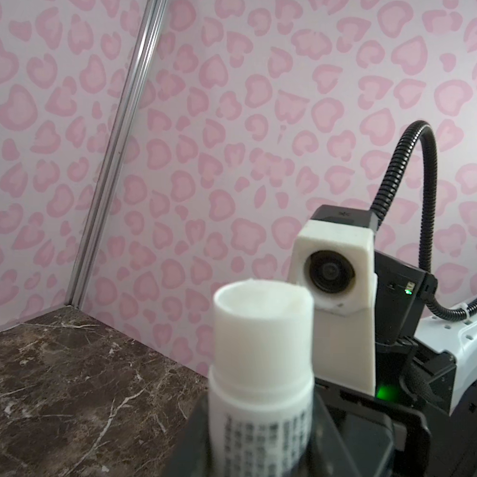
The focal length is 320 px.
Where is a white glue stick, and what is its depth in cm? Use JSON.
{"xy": [267, 343], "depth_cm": 6.8}
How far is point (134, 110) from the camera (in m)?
0.80
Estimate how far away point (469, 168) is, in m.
0.67
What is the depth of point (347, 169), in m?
0.72
